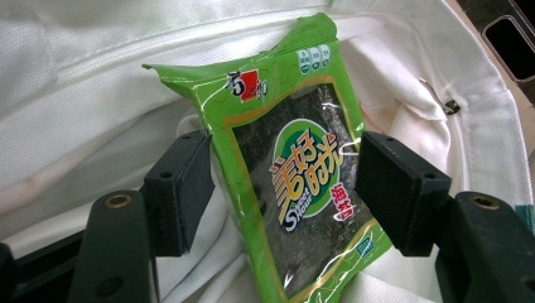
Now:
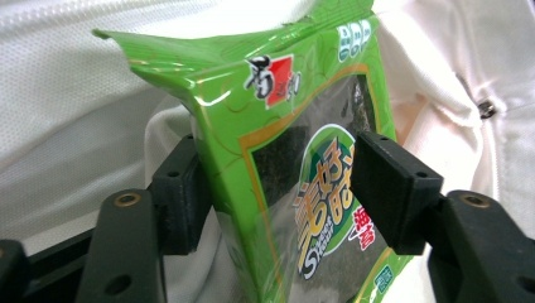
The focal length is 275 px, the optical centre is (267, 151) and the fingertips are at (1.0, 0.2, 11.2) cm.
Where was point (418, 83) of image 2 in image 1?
[390, 90]
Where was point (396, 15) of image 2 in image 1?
[367, 39]
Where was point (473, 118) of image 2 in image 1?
[438, 112]
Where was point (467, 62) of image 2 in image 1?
[430, 70]
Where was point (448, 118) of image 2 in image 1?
[417, 114]
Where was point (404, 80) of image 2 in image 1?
[381, 88]
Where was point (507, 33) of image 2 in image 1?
[453, 44]
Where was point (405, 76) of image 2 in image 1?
[381, 85]
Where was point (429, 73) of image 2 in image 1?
[398, 81]
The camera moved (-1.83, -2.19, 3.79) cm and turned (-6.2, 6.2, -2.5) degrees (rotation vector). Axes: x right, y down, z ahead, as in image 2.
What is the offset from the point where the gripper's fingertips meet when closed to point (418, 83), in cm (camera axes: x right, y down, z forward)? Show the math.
Match in image 1: (390, 90)
Lens distortion: small
With the camera's turn undone = (390, 90) rotated by (6.2, -6.2, 2.5) degrees = (362, 66)
Disparity in x = 362 - 418 = -56 px
Pixels from centre = 362 - 267 = 95 px
Depth = (focal length * move right - pixels from centre * move ahead) / disparity = (275 * (-1.83) - 95 * 3.79) / (-56) = (-503.25 - 360.05) / (-56) = -863.3 / (-56) = 15.4 cm
Right of the camera = (x - centre x) * depth / focal length = (418 - 267) * 15.4 / 275 = 8.5 cm
Down from the camera = (y - centre y) * depth / focal length = (83 - 151) * 15.4 / 275 = -3.8 cm
From the fingertips = (right, down, depth) - fingertips = (8.5, -3.8, 15.4) - (1.0, 0.2, 11.2) = (7.5, -4.0, 4.2) cm
Between the fingers? no
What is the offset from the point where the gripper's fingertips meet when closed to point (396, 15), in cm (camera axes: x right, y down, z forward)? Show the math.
Match in image 1: (367, 39)
Lens distortion: small
With the camera's turn undone = (367, 39) rotated by (6.2, -6.2, 2.5) degrees = (344, 11)
Disparity in x = 344 - 396 = -52 px
Pixels from centre = 344 - 267 = 77 px
Depth = (focal length * move right - pixels from centre * move ahead) / disparity = (275 * (-1.83) - 77 * 3.79) / (-52) = (-503.25 - 291.83) / (-52) = -795.08 / (-52) = 15.3 cm
Right of the camera = (x - centre x) * depth / focal length = (396 - 267) * 15.3 / 275 = 7.2 cm
Down from the camera = (y - centre y) * depth / focal length = (15 - 151) * 15.3 / 275 = -7.6 cm
From the fingertips = (right, down, depth) - fingertips = (7.2, -7.6, 15.3) - (1.0, 0.2, 11.2) = (6.2, -7.8, 4.1) cm
Between the fingers? no
